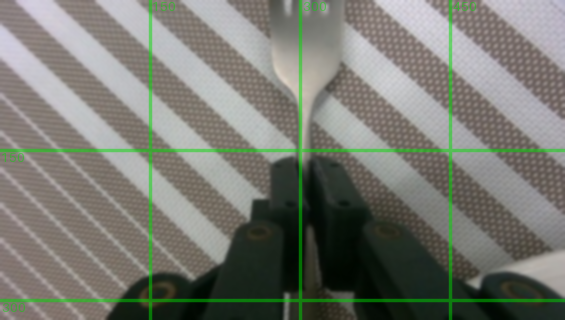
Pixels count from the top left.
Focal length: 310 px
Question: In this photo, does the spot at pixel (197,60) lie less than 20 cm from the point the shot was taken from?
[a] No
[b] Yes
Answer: [b]

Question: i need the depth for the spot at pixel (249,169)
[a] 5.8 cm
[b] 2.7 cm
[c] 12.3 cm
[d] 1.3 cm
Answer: [c]

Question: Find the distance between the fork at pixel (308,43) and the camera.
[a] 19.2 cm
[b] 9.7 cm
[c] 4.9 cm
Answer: [b]

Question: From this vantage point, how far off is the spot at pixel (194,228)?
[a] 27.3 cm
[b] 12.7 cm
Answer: [b]

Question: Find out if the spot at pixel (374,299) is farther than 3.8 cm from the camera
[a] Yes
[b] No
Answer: [a]

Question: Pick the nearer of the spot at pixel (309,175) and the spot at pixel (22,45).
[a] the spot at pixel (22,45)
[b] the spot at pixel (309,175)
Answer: [b]

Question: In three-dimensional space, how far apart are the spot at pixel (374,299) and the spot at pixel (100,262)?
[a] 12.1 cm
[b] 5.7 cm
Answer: [a]

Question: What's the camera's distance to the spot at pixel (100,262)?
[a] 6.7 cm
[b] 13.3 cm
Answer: [b]

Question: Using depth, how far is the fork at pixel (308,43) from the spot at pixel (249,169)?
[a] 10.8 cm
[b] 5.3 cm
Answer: [b]

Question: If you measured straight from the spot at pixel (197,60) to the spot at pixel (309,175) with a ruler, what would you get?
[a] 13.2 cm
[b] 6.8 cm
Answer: [b]

